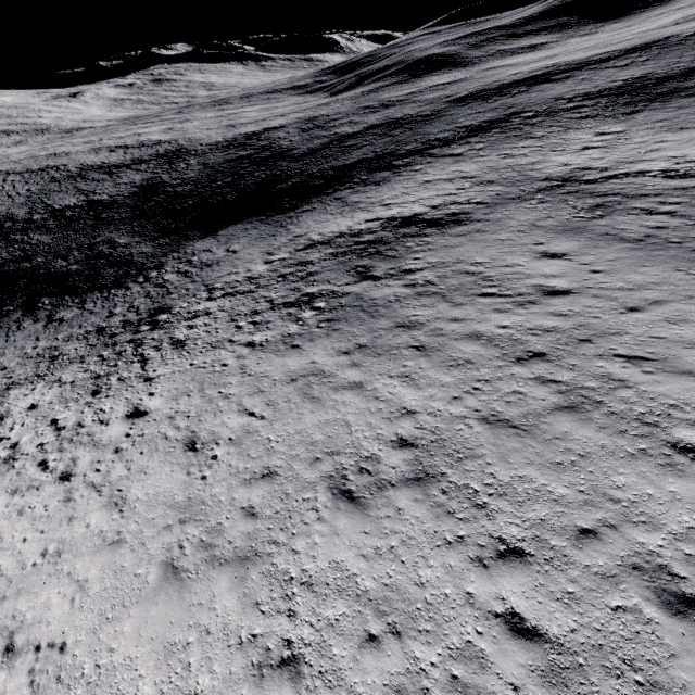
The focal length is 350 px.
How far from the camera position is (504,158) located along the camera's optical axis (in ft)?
87.5

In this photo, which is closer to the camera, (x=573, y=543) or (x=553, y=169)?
(x=573, y=543)

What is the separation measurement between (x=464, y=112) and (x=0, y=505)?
170ft

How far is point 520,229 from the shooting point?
17141 mm

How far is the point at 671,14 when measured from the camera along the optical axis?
61.4 m

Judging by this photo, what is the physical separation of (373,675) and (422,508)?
112 inches

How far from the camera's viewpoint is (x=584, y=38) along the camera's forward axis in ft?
224

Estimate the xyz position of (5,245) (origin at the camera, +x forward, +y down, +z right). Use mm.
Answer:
(48938, -14299, -48096)

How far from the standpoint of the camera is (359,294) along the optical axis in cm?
1702

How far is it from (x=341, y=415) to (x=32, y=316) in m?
40.2

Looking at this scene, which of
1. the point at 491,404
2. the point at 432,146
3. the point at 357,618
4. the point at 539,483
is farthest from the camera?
the point at 432,146

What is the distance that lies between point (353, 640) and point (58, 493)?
37.3ft

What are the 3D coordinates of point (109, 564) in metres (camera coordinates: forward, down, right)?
(8.45, 5.27, -5.80)

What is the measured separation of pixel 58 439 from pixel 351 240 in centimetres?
1921

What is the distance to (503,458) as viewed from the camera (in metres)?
7.76

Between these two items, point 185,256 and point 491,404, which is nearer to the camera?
point 491,404

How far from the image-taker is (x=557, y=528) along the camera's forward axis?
6297 millimetres

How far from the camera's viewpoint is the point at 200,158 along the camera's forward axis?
62.8 metres

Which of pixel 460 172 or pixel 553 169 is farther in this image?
pixel 460 172

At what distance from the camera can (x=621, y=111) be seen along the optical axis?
27.4 metres

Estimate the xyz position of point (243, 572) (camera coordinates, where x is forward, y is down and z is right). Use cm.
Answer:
(728, 472, -217)

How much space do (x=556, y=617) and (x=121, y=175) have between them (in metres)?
82.2

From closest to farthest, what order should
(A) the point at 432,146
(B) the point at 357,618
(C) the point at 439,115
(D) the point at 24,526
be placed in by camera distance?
1. (B) the point at 357,618
2. (D) the point at 24,526
3. (A) the point at 432,146
4. (C) the point at 439,115
